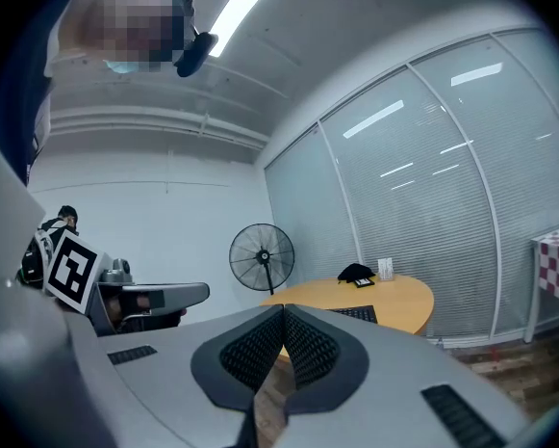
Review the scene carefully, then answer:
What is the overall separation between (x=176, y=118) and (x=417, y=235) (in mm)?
2620

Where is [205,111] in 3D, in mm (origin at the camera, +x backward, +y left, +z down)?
(-1997, 1261, -1894)

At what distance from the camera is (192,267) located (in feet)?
5.001

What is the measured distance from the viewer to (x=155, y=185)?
1.509 m

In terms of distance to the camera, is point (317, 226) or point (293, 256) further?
point (293, 256)

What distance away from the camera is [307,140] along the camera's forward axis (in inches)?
63.27

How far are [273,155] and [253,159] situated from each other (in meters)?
0.587

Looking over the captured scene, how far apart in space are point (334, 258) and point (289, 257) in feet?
1.748

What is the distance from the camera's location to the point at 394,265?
3.066ft

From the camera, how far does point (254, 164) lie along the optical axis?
2470 mm

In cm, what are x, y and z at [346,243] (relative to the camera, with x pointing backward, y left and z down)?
(-127.4, -62.9, 17.8)

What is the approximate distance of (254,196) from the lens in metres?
2.242

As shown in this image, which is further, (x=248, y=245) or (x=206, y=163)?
(x=206, y=163)

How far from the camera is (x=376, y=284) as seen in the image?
74.4 centimetres

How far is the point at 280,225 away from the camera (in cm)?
201.2

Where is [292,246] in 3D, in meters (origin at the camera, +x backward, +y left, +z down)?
(-1.706, -0.147, 0.262)

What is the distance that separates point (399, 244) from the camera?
91.6 centimetres

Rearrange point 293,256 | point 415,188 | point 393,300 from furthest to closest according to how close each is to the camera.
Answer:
point 293,256 → point 415,188 → point 393,300

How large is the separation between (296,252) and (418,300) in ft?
4.629

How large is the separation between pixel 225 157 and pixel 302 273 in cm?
209.3

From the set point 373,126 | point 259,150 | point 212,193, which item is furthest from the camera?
point 259,150

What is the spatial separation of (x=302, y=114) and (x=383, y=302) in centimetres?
209.8
